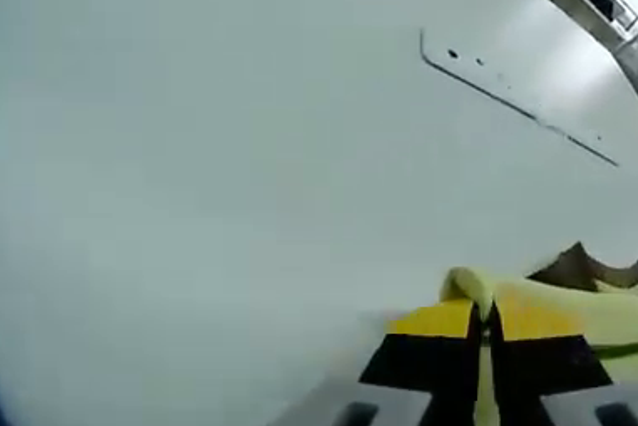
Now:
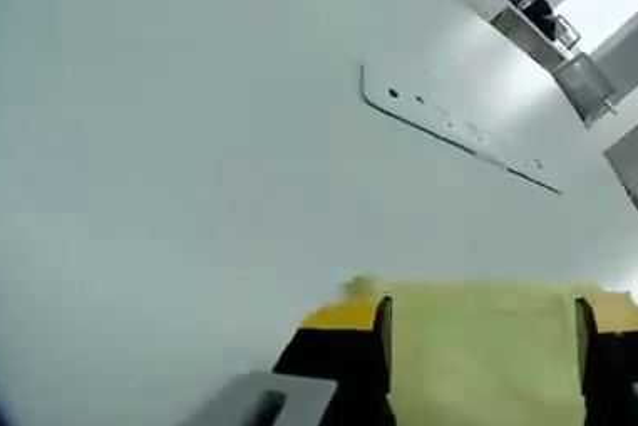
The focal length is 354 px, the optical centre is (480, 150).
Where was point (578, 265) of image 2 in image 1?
[634, 243]
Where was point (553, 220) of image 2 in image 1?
[611, 194]
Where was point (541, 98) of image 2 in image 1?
[601, 73]
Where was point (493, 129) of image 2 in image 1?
[552, 98]
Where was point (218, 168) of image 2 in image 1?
[271, 119]
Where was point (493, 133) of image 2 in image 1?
[552, 102]
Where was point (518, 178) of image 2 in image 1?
[577, 147]
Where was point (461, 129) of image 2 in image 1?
[520, 95]
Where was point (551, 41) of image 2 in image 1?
[610, 21]
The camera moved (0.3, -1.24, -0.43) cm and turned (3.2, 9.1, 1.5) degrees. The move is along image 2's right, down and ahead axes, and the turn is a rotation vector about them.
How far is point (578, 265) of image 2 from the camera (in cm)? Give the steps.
Match in image 1: (634, 243)
Lens distortion: too large to triangulate
Depth by eye ≈ 35.8 cm
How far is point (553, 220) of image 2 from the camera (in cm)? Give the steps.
Match in image 1: (611, 194)
Lens distortion: too large to triangulate
Depth by eye ≈ 38.7 cm
